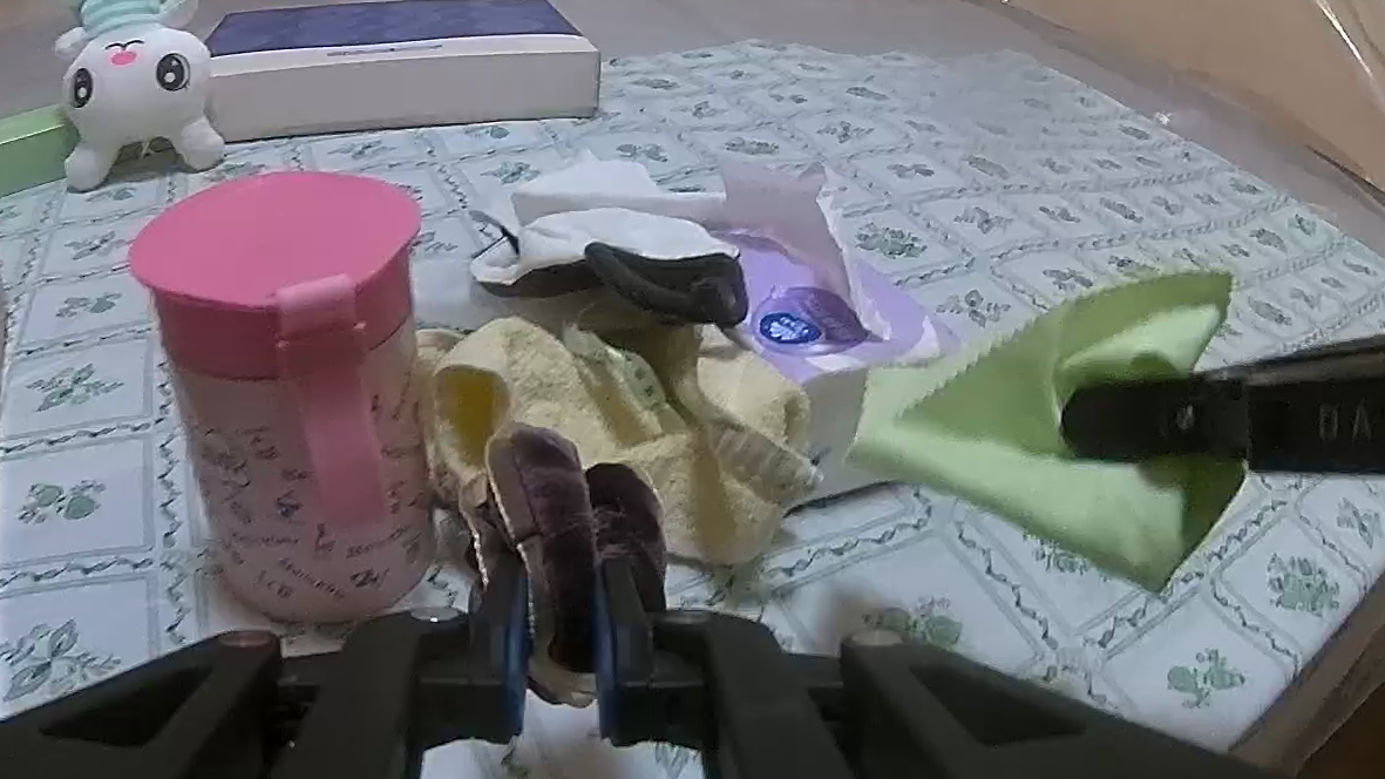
Operator: If the camera fired its flash, would the white plush toy catch less of that light than the dark purple velvet scrunchie?
Robot: yes
Operator: Would the white plush toy sit on the right once the photo is rotated through 180 degrees?
Robot: yes
Operator: The arm sets a ruler down so it separates the dark purple velvet scrunchie from the pink lidded cup. Which side of the ruler is the dark purple velvet scrunchie on in the image, right or left?
Robot: right
Operator: Sliding the blue-and-white flat box at (404, 67) straight sideways out of the frame, which way is the shorter trip, left or right?
Robot: left
Operator: Towing the dark purple velvet scrunchie and the pink lidded cup away from the lens together, is the pink lidded cup the trailing one?
Robot: no
Operator: If the camera pans left, will the white plush toy drift toward the middle of the frame?
Robot: yes
